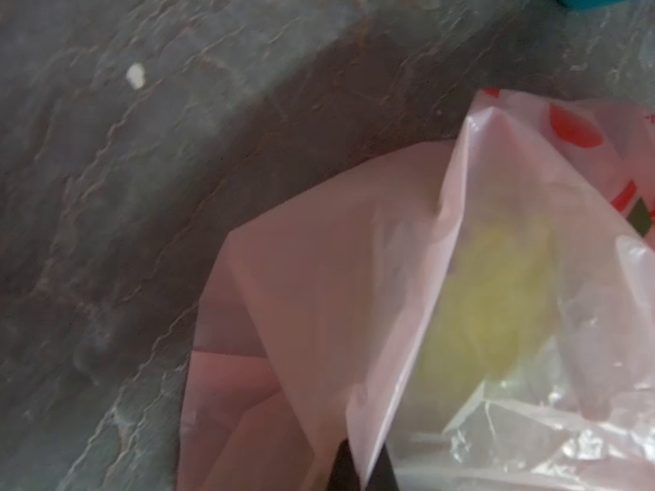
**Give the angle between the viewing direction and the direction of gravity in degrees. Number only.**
16

